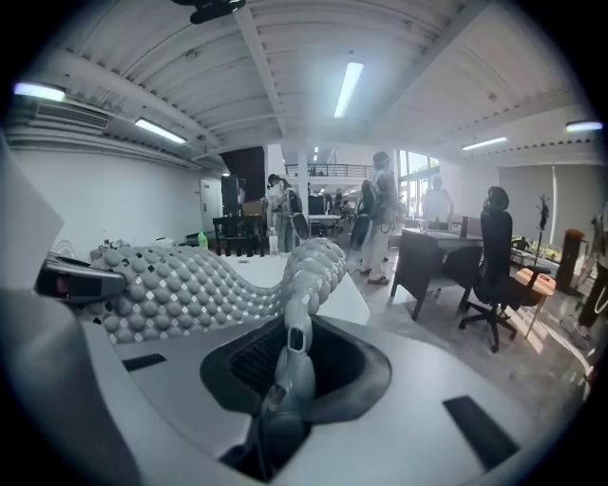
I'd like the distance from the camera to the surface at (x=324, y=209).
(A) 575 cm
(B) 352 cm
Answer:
B
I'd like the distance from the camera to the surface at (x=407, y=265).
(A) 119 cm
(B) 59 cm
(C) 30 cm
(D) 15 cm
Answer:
A
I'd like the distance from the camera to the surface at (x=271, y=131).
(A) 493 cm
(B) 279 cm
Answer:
B
